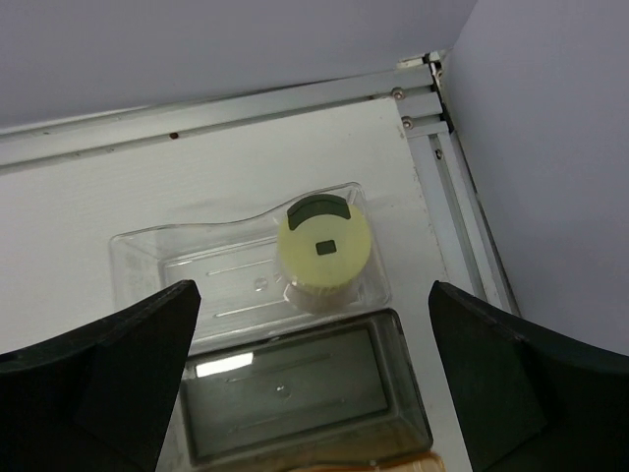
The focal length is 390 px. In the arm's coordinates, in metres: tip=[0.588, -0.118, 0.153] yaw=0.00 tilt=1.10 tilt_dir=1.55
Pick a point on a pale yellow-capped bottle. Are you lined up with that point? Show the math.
Pale yellow-capped bottle: at (324, 247)
Going straight down, the gripper lands at: (310, 299)
Error right in the picture ≈ 0.007 m
Error up in the picture ≈ 0.024 m
Picture right, in the arm's axes = (cos(yaw), sin(yaw)) = (cos(0.00), sin(0.00)) = (1.000, 0.000)
Picture up, in the arm's axes = (-sin(yaw), cos(yaw)) = (0.000, 1.000)
Move = error right × picture right + error up × picture up = 0.007 × (1.000, 0.000) + 0.024 × (0.000, 1.000) = (0.007, 0.024) m
New position = tip + move = (0.588, -0.118) + (0.007, 0.024) = (0.595, -0.094) m
Distance to move = √(0.007² + 0.024²) = 0.025 m
Lined up (within 0.02 m)? 0.025 ≥ 0.02, so no
